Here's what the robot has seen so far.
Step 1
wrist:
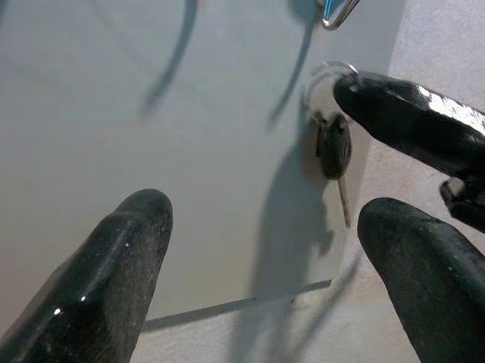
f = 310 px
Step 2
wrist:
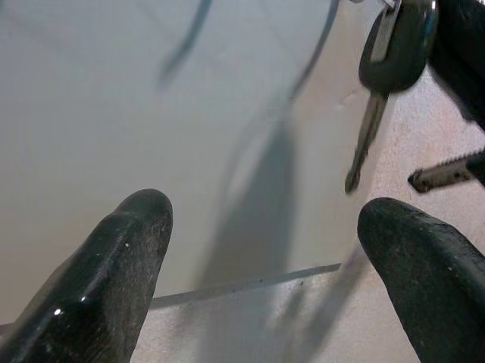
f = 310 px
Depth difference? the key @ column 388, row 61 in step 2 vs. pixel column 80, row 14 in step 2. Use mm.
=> 27 mm
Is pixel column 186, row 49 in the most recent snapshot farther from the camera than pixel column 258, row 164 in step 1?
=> No
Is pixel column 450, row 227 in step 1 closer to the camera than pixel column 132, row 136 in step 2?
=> Yes
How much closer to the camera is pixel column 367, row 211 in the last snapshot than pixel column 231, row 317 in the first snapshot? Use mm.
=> 97 mm
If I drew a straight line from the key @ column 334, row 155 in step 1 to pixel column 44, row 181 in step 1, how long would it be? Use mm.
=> 148 mm
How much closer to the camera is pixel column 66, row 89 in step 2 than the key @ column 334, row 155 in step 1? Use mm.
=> 72 mm
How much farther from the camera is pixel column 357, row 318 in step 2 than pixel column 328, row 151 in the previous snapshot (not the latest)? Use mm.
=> 90 mm
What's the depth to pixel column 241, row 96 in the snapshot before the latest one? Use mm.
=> 149 mm
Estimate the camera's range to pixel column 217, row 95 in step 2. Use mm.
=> 139 mm
